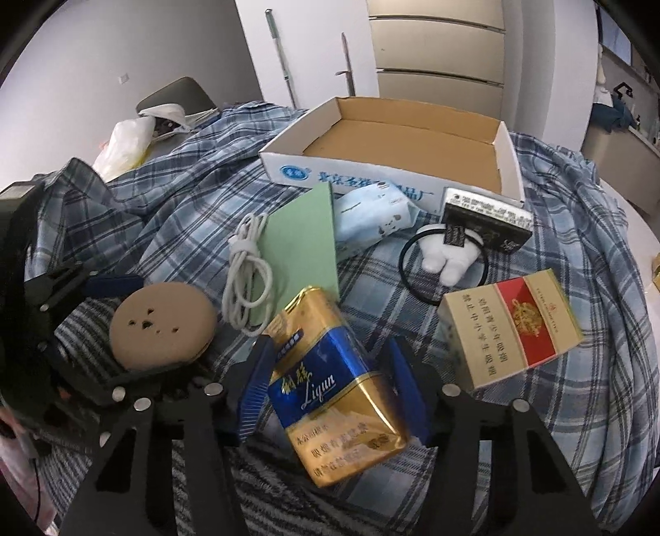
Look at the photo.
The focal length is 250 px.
camera depth of the green sheet at <301, 248> (m): 0.160
depth to the open cardboard box at <413, 140> (m): 0.274
viewer distance to the spot at pixel <271, 169> (m): 0.237
depth to the spot at pixel <452, 372> (m): 0.125
the spot at pixel <421, 217> range from camera (m): 0.198
the spot at pixel <429, 120> depth from viewpoint (m): 0.276
measured depth of the spot at pixel <480, 92> (m): 0.668
